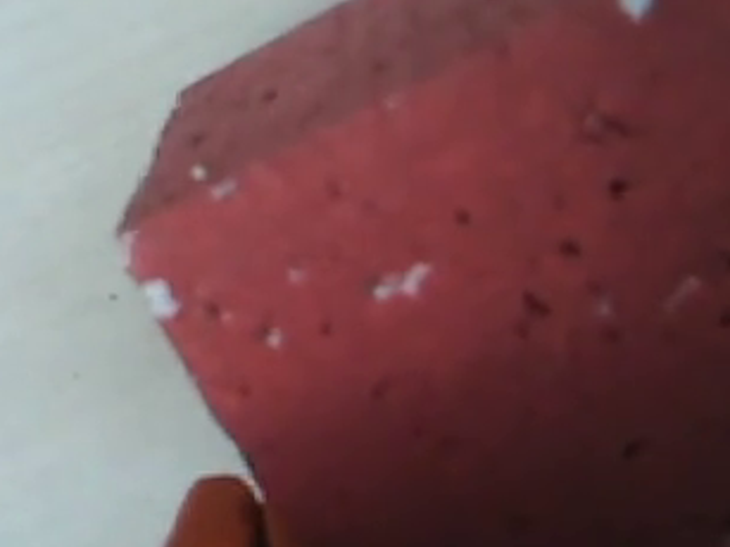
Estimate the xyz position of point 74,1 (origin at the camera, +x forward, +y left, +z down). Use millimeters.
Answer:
(146, 37, -35)

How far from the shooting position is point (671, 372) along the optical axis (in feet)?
0.298

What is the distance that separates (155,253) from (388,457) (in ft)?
0.081

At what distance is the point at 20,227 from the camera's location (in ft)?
0.492

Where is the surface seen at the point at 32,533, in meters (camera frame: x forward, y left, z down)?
(0.156, 0.045, 0.035)

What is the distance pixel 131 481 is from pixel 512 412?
7.9 cm

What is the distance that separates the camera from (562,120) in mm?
84

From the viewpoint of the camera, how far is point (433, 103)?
0.276ft

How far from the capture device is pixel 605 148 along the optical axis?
8.5cm

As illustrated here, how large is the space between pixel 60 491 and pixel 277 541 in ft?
0.217

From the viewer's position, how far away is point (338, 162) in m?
0.086

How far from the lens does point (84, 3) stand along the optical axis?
0.147m

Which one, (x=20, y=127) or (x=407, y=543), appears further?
(x=20, y=127)

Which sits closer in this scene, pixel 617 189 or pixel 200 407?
pixel 617 189

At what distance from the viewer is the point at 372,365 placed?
9.2 cm

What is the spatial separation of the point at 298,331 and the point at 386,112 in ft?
0.061

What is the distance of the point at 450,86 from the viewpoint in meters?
0.084

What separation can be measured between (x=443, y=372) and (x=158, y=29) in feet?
0.249

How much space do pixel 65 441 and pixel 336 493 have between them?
0.070m

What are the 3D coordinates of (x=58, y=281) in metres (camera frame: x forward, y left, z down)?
(0.152, 0.040, 0.001)

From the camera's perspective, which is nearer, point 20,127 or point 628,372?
point 628,372
